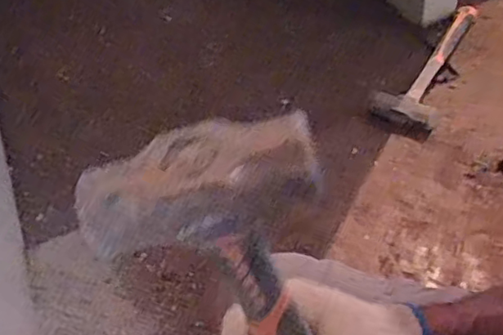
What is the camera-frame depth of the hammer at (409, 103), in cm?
124.4
